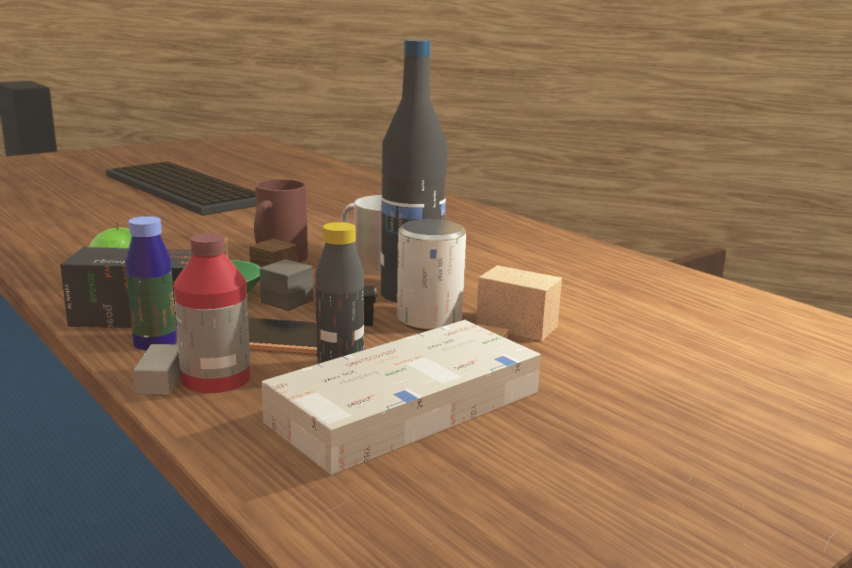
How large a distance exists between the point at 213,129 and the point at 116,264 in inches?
123.15

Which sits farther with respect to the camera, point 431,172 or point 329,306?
point 431,172

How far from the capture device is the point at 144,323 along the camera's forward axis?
852 millimetres

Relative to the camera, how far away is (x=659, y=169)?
3.268 meters

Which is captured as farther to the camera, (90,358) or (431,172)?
(431,172)

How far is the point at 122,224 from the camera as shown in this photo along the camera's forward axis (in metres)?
1.297

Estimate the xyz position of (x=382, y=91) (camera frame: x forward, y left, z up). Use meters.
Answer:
(3.546, 0.181, 0.807)

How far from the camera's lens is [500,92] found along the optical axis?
3383 millimetres

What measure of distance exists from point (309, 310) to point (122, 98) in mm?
3397

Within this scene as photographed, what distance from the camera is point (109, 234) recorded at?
3.321 ft

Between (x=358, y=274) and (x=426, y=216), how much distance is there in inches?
8.18

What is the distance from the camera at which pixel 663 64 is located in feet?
10.323

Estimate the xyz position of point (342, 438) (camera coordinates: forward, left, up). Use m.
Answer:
(0.650, 0.065, -0.119)

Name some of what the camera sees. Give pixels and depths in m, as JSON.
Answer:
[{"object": "bottle", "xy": [150, 285], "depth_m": 0.840}]

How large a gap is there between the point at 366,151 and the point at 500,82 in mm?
661

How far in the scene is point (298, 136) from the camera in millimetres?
3741

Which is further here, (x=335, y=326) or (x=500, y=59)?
(x=500, y=59)

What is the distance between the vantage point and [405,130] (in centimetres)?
94.9
